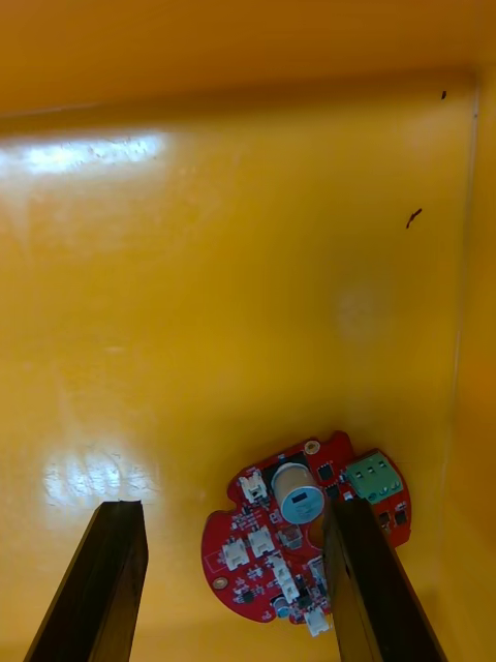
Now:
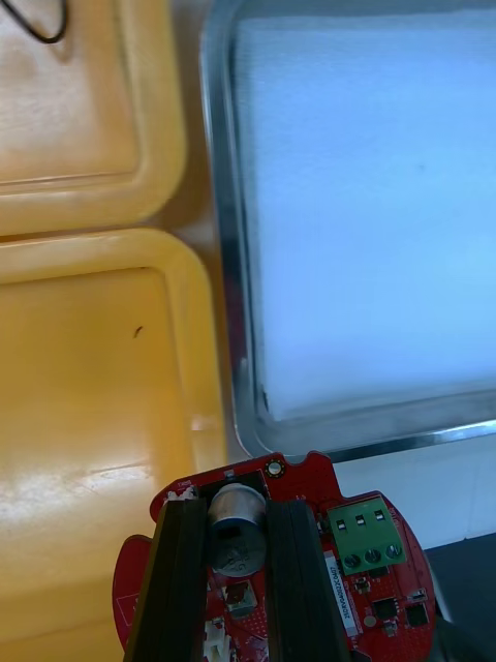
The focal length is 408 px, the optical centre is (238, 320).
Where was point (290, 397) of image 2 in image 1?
out of view
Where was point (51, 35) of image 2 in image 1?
out of view
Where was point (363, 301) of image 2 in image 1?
out of view
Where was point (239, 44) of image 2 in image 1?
out of view
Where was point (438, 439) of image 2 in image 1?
out of view
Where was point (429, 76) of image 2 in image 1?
out of view
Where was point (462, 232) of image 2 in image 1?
out of view
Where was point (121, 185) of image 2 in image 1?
out of view
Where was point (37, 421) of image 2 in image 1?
[233, 369]
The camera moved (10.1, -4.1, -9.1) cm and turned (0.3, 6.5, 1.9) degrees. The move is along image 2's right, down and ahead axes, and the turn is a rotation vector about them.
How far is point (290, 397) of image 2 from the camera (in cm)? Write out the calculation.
In image 1: out of view, so can't triangulate
Depth ≈ 26.1 cm
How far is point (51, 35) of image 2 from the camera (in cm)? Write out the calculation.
In image 1: out of view, so can't triangulate
Depth ≈ 18.3 cm
